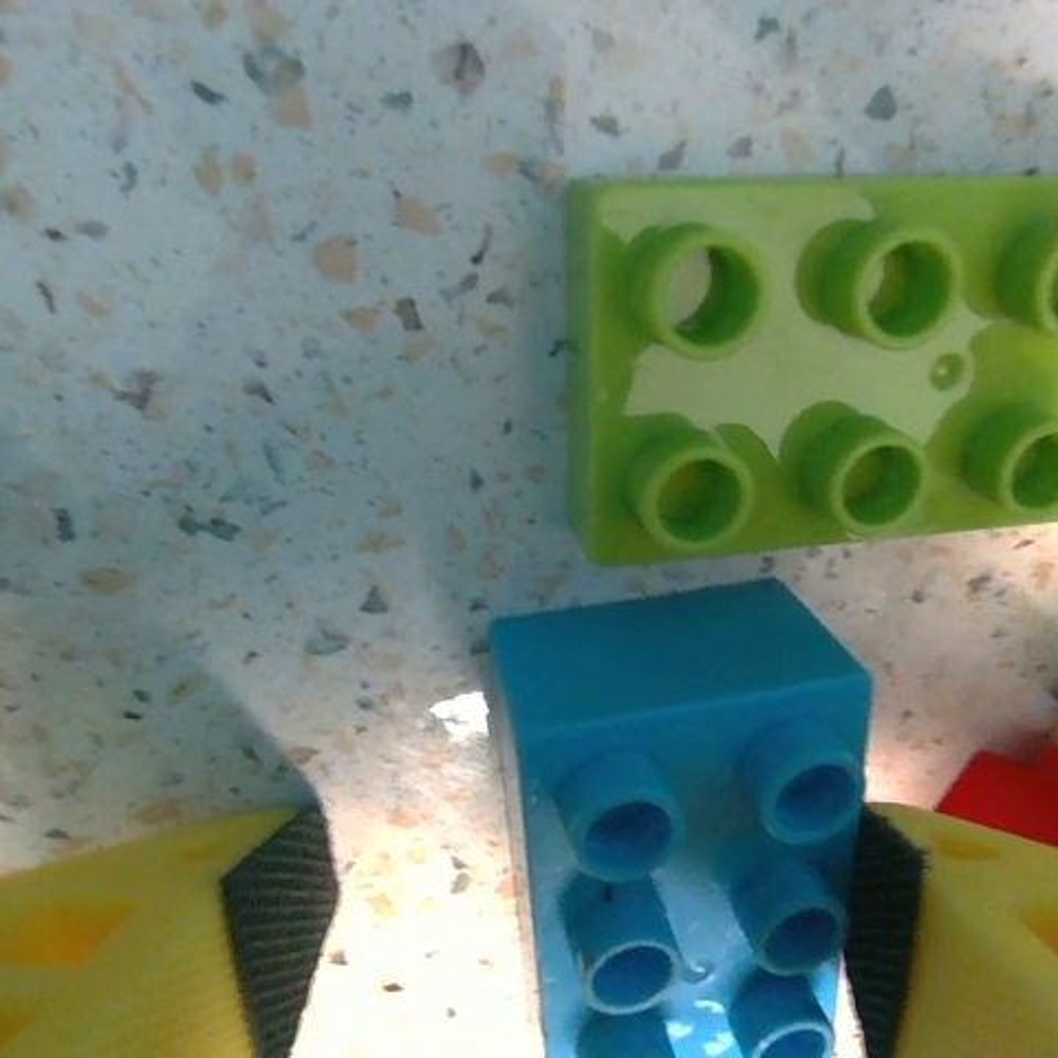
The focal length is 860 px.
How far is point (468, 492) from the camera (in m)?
0.079
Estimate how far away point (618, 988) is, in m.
0.076
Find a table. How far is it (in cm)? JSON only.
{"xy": [190, 331], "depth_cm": 6.9}
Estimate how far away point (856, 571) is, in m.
0.092
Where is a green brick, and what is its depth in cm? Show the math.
Location: (918, 364)
Edge pixels: (918, 179), (922, 532)
Size in pixels = sqrt((922 - 918)^2 + (532 - 179)^2) = 353 px
True size ≈ 3.0 cm
Distance = focal length * true size / size in pixels = 860 * 3.0 / 353 = 7.3 cm
